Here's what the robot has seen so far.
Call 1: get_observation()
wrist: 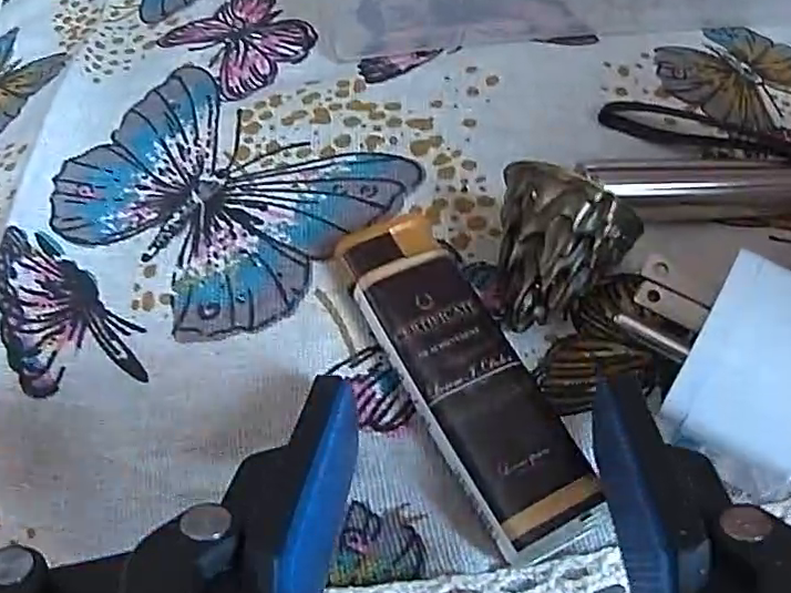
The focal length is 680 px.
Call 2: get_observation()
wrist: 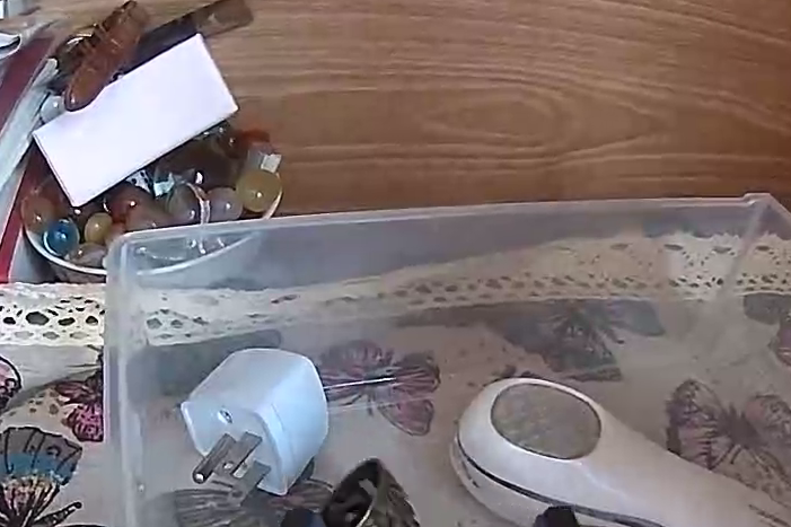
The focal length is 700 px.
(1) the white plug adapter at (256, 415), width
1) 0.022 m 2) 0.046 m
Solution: 2) 0.046 m
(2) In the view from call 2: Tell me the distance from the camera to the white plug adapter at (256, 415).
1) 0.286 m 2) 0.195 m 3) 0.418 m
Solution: 2) 0.195 m
